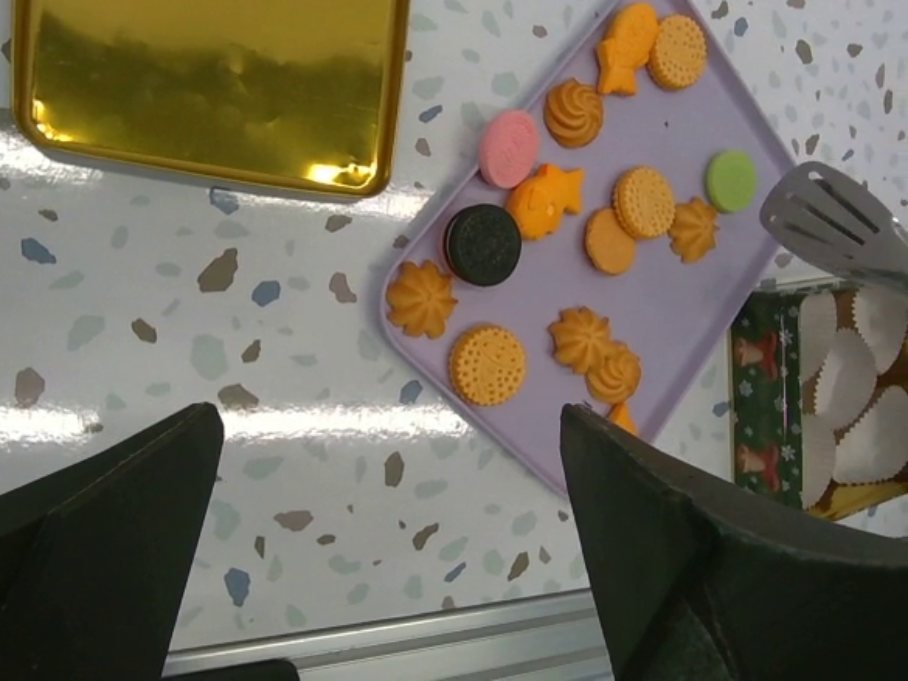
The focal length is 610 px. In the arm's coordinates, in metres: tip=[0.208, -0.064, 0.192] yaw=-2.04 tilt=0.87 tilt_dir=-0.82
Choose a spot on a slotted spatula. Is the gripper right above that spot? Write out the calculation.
Slotted spatula: at (820, 214)
Where the gripper would land: (270, 345)
Gap right in the image ≈ 0.283 m
Gap up in the image ≈ 0.072 m
Image right, in the arm's axes = (cos(yaw), sin(yaw)) = (cos(-2.04), sin(-2.04)) = (-0.452, -0.892)
Image up, in the arm's axes = (-sin(yaw), cos(yaw)) = (0.892, -0.452)
Move = gap right × image right + gap up × image up = 0.283 × (-0.452, -0.892) + 0.072 × (0.892, -0.452) = (-0.064, -0.285) m
New position = tip + move = (0.208, -0.064) + (-0.064, -0.285) = (0.144, -0.349) m
Length of the move = √((-0.064)² + (-0.285)²) = 0.292 m
Lined up (within 0.02 m)? 0.292 ≥ 0.02, so no
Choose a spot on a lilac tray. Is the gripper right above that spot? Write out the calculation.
Lilac tray: at (668, 307)
Where the gripper would land: (270, 345)
Gap right in the image ≈ 0.271 m
Gap up in the image ≈ 0.016 m
Image right, in the arm's axes = (cos(yaw), sin(yaw)) = (cos(-2.04), sin(-2.04)) = (-0.452, -0.892)
Image up, in the arm's axes = (-sin(yaw), cos(yaw)) = (0.892, -0.452)
Move = gap right × image right + gap up × image up = 0.271 × (-0.452, -0.892) + 0.016 × (0.892, -0.452) = (-0.108, -0.249) m
New position = tip + move = (0.208, -0.064) + (-0.108, -0.249) = (0.100, -0.313) m
Length of the move = √((-0.108)² + (-0.249)²) = 0.271 m
Lined up (within 0.02 m)? 0.271 ≥ 0.02, so no
